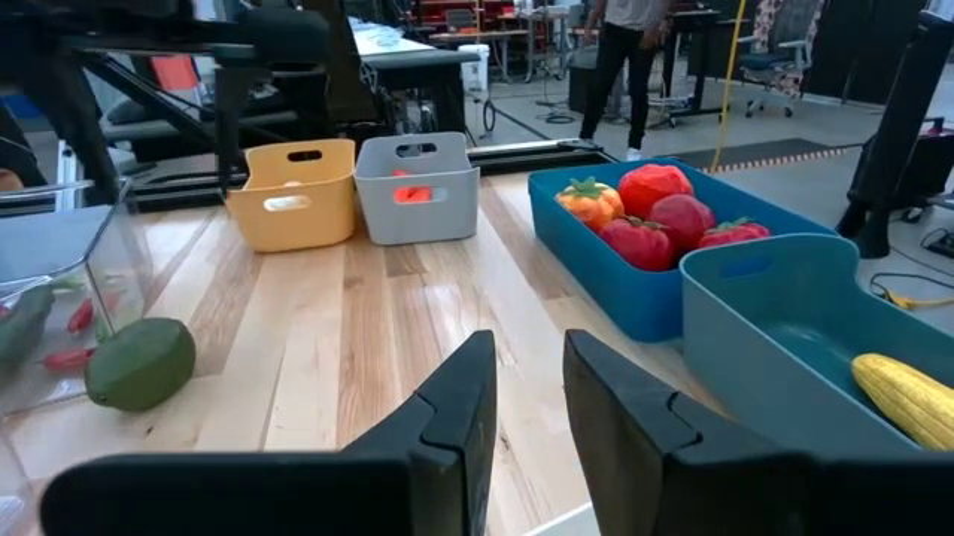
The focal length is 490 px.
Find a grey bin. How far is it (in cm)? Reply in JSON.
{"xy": [428, 155], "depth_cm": 68.3}
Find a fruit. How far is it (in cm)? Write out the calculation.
Pixel: (140, 365)
Edges: (119, 333), (163, 401)
Size in the image = √((163 − 119)² + (401 − 333)²) = 81 px
True size ≈ 5.7 cm
Distance from the camera = focal length × true size ÷ size in the image = 490 × 5.7 ÷ 81 = 34.5 cm
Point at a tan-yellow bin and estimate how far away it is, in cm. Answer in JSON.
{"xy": [292, 206], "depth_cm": 51.2}
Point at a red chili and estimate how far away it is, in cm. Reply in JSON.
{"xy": [67, 359], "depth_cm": 33.7}
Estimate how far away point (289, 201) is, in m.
0.510
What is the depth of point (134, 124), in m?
0.887
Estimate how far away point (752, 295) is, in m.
0.362
